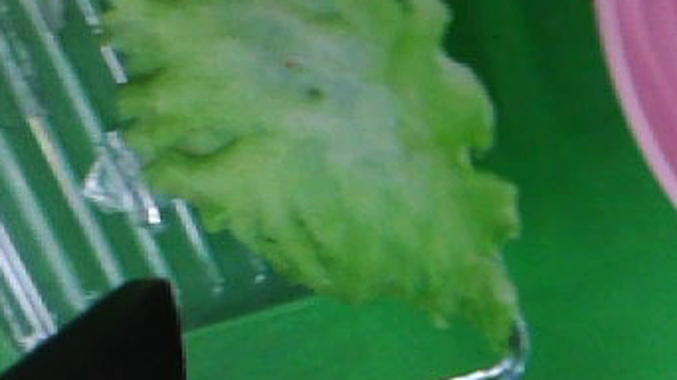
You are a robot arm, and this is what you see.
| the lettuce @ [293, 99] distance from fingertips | 10 cm. |
